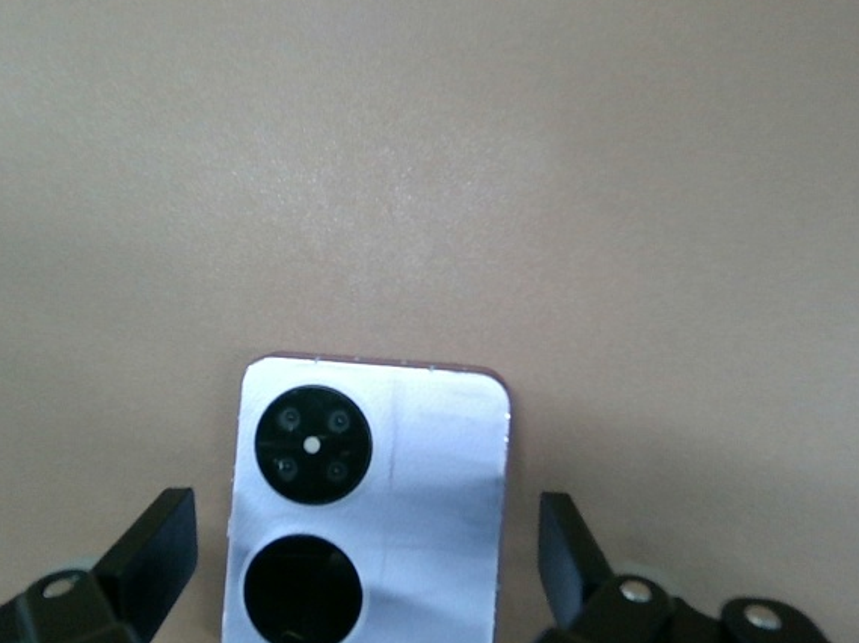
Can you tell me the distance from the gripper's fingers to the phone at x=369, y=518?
0.2 inches
